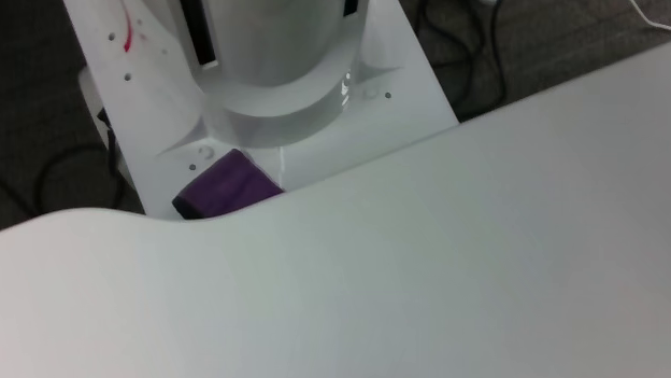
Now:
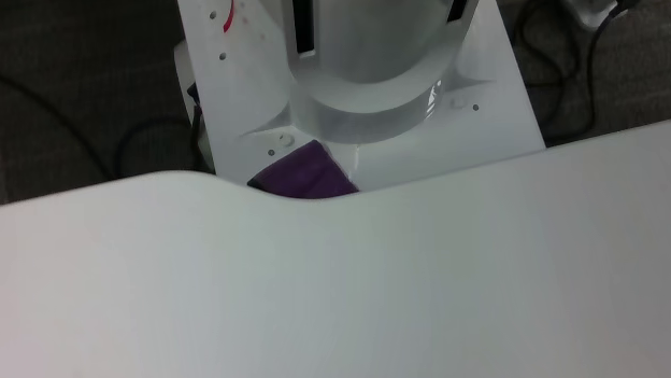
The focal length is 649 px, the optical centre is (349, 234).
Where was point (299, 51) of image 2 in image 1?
[201, 63]
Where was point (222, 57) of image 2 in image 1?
[127, 78]
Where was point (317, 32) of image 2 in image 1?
[216, 43]
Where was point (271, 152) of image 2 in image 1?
[192, 166]
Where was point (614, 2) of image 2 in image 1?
out of view
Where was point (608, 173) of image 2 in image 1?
[487, 153]
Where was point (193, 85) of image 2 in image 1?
[102, 110]
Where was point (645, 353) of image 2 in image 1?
[542, 316]
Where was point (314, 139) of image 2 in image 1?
[233, 148]
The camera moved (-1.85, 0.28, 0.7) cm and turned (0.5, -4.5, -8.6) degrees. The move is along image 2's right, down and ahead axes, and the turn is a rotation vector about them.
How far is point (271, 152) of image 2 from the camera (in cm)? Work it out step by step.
In image 1: (192, 166)
Lens distortion: small
Without the rotation = (192, 166) rotated by (-0.5, 4.5, 8.6) degrees = (256, 154)
Shift in x = 256 - 271 = -15 px
Pixels from centre = 256 - 349 = -93 px
Depth = (focal length × move right - pixels from centre × move ahead) / shift = (649 × (-1.85) - (-93) × 0.7) / (-15) = (-1200.65 - (-65.1)) / (-15) = -1135.55 / (-15) = 75.7 cm
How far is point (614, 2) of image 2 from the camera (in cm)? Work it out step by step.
In image 1: out of view, so can't triangulate
Depth by eye ≈ 107.3 cm
